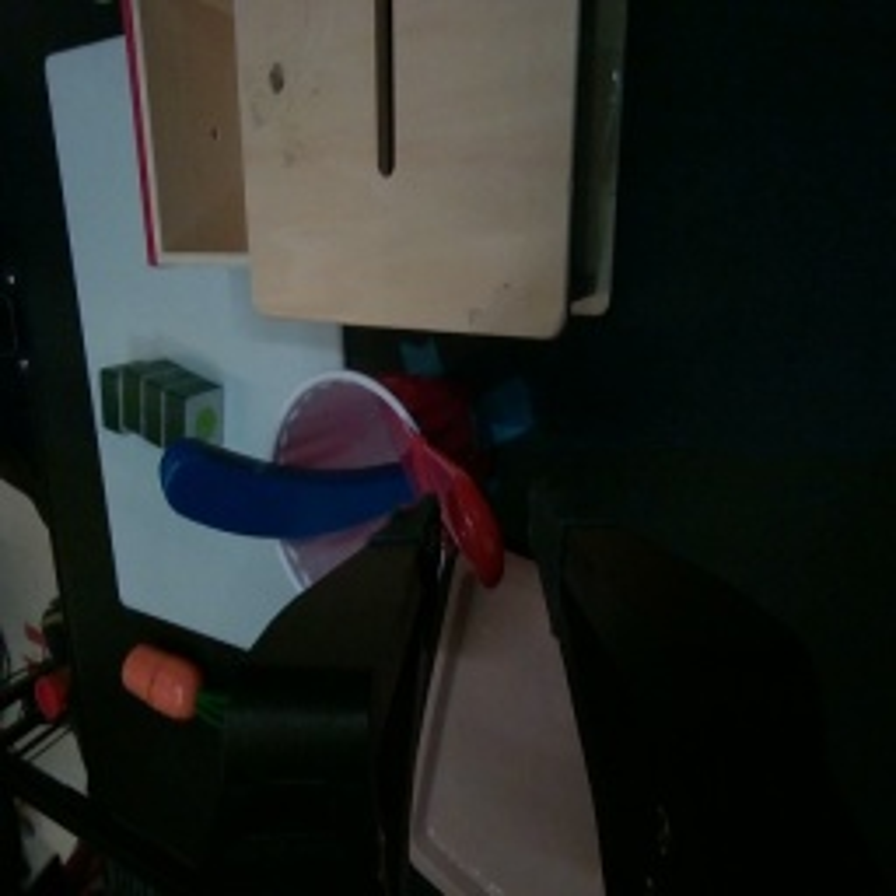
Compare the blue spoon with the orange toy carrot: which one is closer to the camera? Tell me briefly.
The blue spoon is closer.

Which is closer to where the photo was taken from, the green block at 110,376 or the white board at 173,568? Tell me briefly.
The nearer one is the green block.

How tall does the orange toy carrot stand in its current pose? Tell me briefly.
Its top is 1.3 inches up.

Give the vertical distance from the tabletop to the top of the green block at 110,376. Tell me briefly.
It reaches 1.7 inches.

